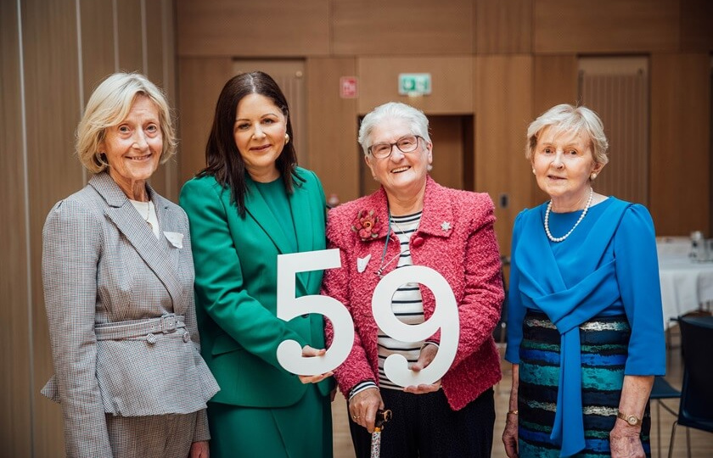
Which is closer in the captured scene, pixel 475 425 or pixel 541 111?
pixel 475 425

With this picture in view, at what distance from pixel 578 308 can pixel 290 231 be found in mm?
874

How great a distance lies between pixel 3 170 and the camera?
3.15 metres

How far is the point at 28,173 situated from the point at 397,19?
514cm

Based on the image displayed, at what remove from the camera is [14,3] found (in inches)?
123

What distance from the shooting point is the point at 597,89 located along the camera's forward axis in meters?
7.66

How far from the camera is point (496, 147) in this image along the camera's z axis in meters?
7.62

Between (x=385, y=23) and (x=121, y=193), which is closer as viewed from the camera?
(x=121, y=193)

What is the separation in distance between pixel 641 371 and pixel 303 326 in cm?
96

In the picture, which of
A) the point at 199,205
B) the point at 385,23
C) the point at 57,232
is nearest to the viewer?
the point at 57,232

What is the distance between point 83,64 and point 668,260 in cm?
513

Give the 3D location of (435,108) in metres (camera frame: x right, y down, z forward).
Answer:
(0.91, -1.37, 7.61)

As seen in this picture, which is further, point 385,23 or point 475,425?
point 385,23

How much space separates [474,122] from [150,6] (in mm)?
3662

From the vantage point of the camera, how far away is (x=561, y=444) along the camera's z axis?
1.89 meters

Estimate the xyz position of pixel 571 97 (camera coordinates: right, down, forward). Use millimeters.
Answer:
(2452, -1504, 7602)

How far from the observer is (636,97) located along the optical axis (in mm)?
7684

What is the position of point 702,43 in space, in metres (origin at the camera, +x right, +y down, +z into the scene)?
(3.93, -2.11, 7.58)

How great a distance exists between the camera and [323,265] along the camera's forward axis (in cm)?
182

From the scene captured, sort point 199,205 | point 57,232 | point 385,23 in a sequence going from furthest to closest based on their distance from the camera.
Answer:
point 385,23 > point 199,205 > point 57,232

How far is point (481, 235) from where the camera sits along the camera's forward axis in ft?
6.74

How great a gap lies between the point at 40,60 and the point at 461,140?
17.9ft

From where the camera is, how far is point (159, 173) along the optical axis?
6.62 metres
